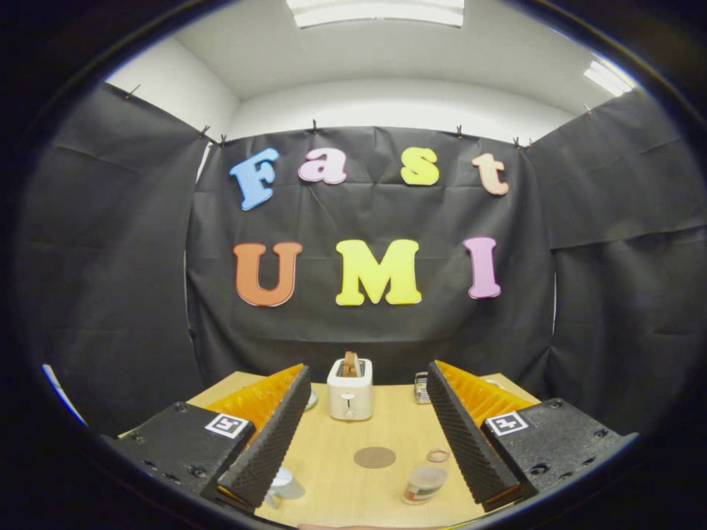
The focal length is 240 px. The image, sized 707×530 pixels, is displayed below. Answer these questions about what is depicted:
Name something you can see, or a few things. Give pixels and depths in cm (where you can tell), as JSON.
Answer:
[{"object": "cup", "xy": [286, 486]}, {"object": "white toaster", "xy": [350, 390], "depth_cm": 55.1}, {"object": "bottle", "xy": [426, 482]}, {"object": "wooden table", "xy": [389, 442], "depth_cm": 44.4}]

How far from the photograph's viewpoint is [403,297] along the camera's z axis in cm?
93.6

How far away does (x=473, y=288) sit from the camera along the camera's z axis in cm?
91.5

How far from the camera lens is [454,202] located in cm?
100.0

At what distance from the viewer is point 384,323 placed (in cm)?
92.3

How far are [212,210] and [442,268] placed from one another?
1.136 meters

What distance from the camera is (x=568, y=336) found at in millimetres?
749

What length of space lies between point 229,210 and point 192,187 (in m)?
0.308

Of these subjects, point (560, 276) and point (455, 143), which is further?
point (455, 143)

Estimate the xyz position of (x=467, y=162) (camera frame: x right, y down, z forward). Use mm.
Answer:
(568, -610, 1030)

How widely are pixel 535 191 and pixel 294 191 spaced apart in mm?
1231

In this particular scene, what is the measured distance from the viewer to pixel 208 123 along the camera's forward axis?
1.075 m

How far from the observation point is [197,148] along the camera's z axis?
3.304ft

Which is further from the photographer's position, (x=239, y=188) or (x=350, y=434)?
(x=239, y=188)

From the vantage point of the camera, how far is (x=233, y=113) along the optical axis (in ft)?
4.187

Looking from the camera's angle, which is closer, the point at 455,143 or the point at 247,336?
the point at 247,336

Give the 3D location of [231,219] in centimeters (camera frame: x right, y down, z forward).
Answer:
(-59.9, -25.8, 106.1)

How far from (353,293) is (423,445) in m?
0.682
